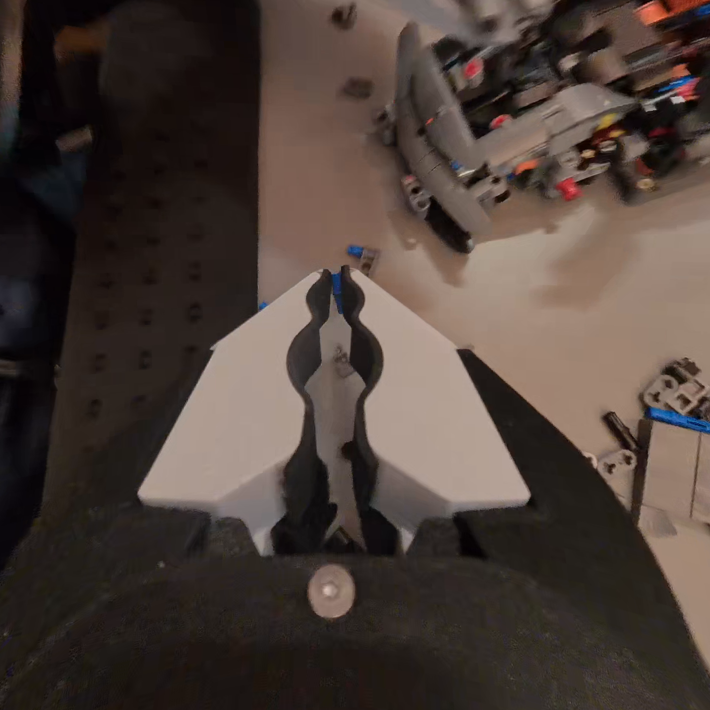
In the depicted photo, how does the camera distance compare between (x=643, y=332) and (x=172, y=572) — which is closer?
(x=172, y=572)

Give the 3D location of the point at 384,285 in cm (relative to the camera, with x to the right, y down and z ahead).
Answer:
(1.5, -3.7, 20.2)

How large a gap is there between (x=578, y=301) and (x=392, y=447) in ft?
0.506

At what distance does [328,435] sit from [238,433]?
121 millimetres

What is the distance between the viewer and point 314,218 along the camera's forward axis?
0.695 ft

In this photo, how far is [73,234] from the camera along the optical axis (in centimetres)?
22.4

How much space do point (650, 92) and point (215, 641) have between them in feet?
0.742

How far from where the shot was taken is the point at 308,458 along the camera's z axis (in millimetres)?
76

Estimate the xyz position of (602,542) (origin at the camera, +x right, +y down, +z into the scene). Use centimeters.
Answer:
(3.5, 2.6, 6.4)

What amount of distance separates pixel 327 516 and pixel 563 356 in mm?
127

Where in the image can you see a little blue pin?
(338, 288)

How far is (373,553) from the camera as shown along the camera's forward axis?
18.3 centimetres

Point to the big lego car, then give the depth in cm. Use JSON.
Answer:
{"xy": [584, 122], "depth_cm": 15.2}

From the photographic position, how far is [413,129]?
7.13 inches

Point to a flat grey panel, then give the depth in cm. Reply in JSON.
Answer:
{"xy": [704, 486], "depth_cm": 16.4}

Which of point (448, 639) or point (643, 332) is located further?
point (643, 332)

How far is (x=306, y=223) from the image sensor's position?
8.35 inches

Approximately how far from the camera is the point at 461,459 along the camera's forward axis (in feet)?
0.241

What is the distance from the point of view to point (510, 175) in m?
0.196
